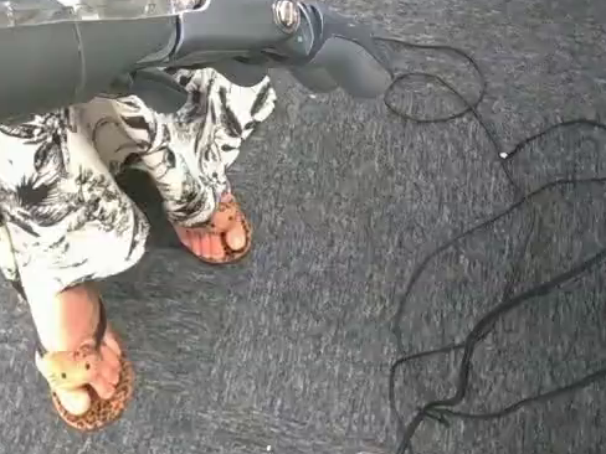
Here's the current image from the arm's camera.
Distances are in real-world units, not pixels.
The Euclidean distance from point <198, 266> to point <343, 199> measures 22.6 cm.
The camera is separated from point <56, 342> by 55.2 cm.
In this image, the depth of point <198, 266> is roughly 73.3 cm.
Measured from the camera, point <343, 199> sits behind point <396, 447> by 12.3 cm.
